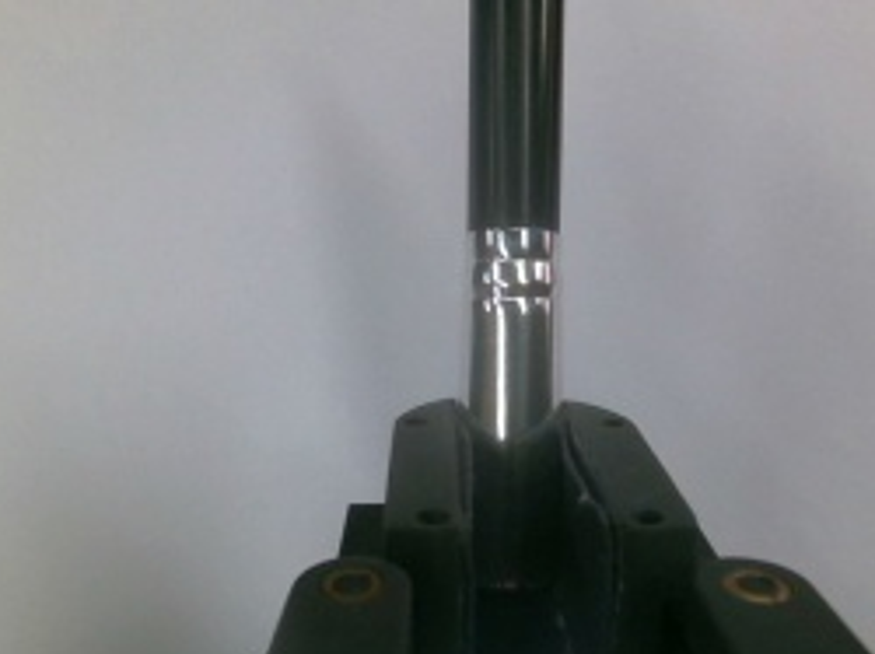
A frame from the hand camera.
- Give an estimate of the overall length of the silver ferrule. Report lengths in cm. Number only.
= 2.5
